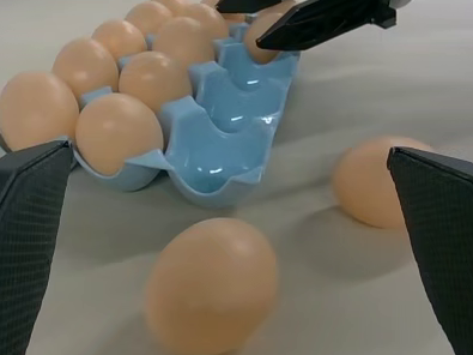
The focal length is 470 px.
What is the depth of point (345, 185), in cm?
20.1
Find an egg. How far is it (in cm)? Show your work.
Location: (213, 281)
Edges: (146, 287), (277, 287)
Apparent size = 277 - 146 = 131 px
Physical size ~ 4.1 cm
Distance from the camera = focal length * physical size / apparent size = 470 * 4.1 / 131 = 14.7 cm
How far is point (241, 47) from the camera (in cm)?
30.7
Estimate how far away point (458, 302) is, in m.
0.075
